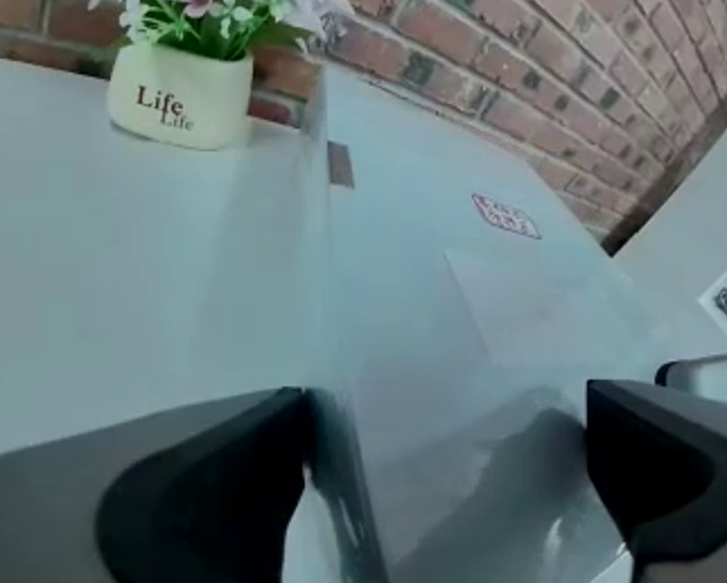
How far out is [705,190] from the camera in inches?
20.92

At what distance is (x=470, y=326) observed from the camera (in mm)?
97

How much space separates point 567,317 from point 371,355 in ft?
0.255

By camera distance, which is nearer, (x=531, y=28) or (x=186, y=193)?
(x=186, y=193)

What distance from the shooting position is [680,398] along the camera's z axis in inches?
2.19

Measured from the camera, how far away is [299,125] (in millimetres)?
385

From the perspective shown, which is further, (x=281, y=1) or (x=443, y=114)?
(x=443, y=114)

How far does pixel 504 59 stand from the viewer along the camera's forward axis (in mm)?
354

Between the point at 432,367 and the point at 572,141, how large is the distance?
0.610 m

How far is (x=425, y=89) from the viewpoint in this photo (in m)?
0.375

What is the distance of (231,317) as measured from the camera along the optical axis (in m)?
0.196

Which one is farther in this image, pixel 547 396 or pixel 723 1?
pixel 723 1

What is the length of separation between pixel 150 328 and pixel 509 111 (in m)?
0.496

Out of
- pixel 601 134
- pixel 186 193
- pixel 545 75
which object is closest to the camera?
pixel 186 193

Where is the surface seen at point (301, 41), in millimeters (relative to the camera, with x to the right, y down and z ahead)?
(-64, -212, 251)

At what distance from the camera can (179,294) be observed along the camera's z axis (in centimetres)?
19.2

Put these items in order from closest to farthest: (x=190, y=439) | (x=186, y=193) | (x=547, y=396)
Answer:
1. (x=190, y=439)
2. (x=547, y=396)
3. (x=186, y=193)

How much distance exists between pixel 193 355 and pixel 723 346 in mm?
971

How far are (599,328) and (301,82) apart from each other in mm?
378

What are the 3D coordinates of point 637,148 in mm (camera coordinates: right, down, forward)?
(588, -297, 540)

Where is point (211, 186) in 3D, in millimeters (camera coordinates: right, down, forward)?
(-120, -77, 253)

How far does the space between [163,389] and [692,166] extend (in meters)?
1.200

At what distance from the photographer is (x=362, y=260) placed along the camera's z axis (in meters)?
0.098
